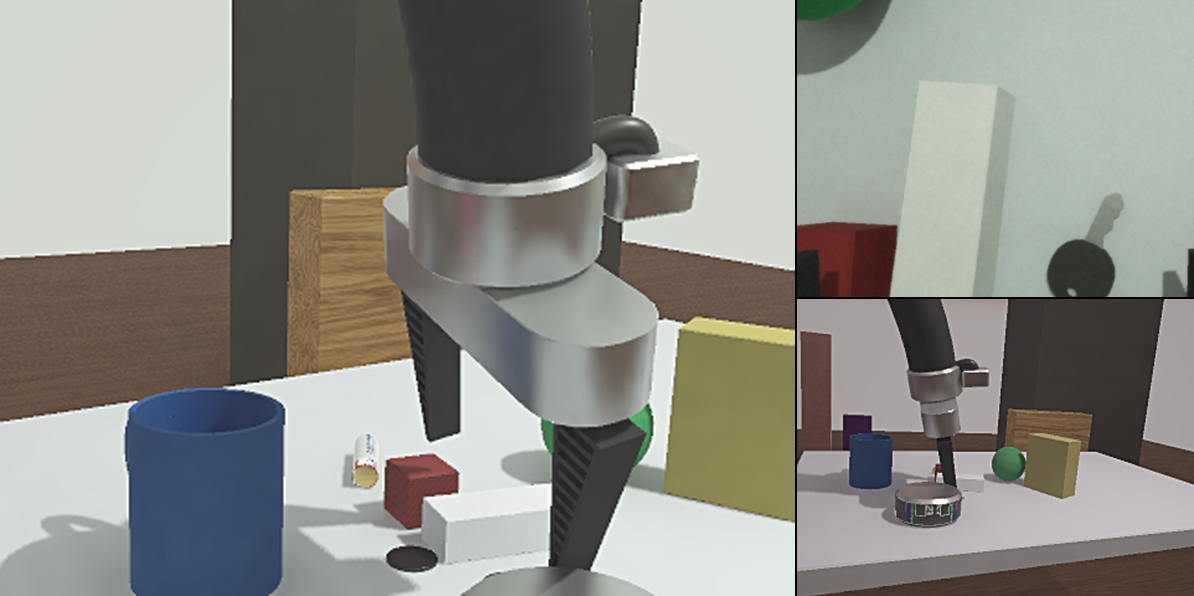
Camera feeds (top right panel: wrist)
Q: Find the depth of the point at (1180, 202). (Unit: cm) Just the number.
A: 15.6
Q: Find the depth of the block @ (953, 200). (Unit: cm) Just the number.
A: 16.0
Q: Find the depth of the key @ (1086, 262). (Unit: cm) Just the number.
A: 16.2
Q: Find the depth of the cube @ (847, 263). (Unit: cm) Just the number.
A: 16.3
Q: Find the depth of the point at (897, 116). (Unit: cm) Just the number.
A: 19.4
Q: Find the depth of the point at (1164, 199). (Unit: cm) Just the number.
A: 15.8
